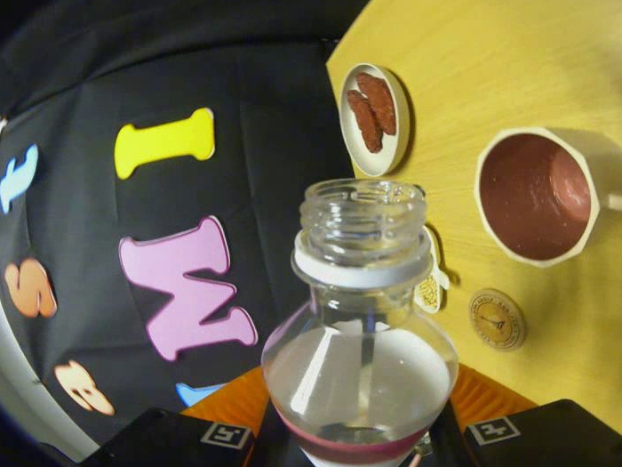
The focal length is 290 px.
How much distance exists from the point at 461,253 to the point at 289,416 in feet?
1.099

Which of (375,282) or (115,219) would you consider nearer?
(375,282)

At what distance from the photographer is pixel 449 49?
9.35 inches

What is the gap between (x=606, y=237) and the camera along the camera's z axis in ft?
0.439

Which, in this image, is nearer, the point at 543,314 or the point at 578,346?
the point at 578,346

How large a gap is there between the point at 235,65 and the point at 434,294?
35.17 inches

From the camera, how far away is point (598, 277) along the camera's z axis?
145 millimetres

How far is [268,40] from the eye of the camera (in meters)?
0.737

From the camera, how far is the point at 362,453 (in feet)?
0.255

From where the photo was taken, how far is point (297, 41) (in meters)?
0.760

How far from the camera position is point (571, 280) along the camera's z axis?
17.5cm

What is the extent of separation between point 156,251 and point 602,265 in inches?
32.29

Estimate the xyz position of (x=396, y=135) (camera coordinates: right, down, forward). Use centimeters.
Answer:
(11.3, -15.6, 36.8)

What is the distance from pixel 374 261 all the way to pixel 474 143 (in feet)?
0.899

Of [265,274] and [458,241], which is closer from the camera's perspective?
[458,241]

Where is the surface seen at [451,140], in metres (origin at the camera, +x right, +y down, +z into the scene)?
(0.162, -0.129, 0.299)

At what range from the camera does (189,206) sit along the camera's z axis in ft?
2.266

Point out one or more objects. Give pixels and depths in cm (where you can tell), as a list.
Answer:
- uncapped clear plastic bottle [360,333]
- yellow wooden bench [585,66]
- cream cup [538,194]: 16.2 cm
